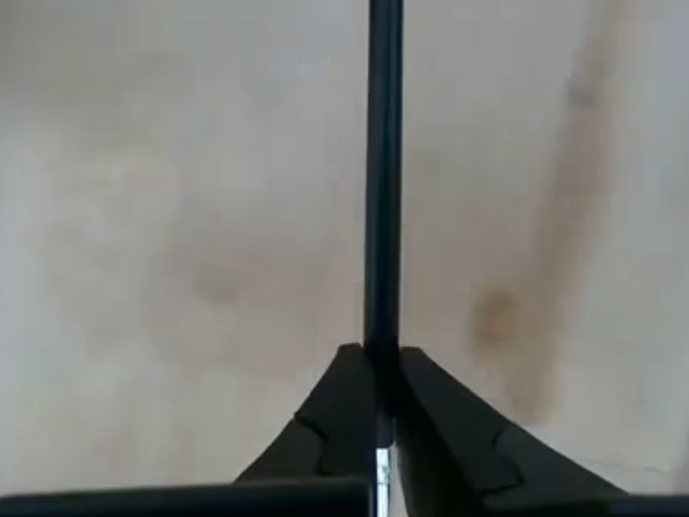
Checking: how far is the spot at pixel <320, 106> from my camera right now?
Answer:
The camera depth at the spot at pixel <320, 106> is 14.1 centimetres.
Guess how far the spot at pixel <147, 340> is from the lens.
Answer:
From the lens, the spot at pixel <147, 340> is about 15.4 centimetres away.
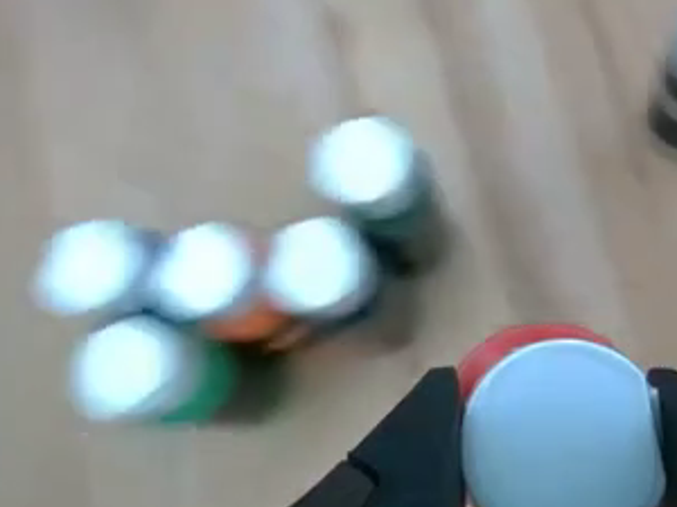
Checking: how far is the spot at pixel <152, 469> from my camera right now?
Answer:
The camera depth at the spot at pixel <152, 469> is 32.1 centimetres.
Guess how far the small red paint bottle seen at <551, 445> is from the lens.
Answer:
From the lens, the small red paint bottle seen at <551, 445> is about 8.4 centimetres away.
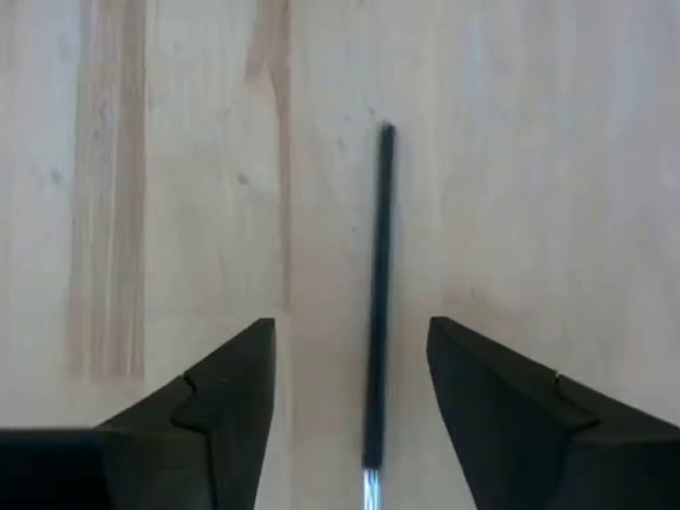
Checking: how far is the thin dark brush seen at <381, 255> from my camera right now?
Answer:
The camera depth at the thin dark brush seen at <381, 255> is 14.0 centimetres.
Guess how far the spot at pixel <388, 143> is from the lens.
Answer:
From the lens, the spot at pixel <388, 143> is about 14.0 centimetres away.
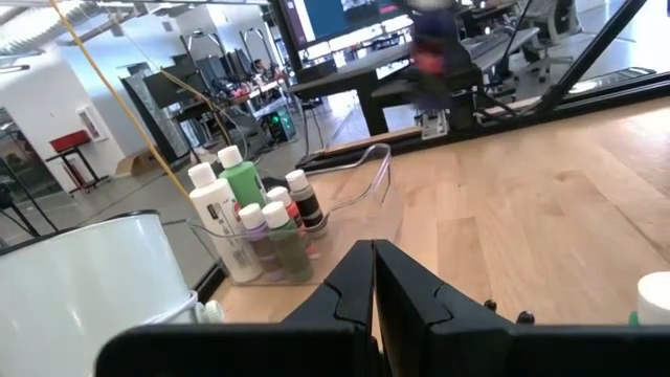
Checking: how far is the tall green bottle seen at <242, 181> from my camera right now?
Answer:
The camera depth at the tall green bottle seen at <242, 181> is 44.3 centimetres.
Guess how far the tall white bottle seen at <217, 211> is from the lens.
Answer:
From the lens, the tall white bottle seen at <217, 211> is about 41.3 centimetres away.
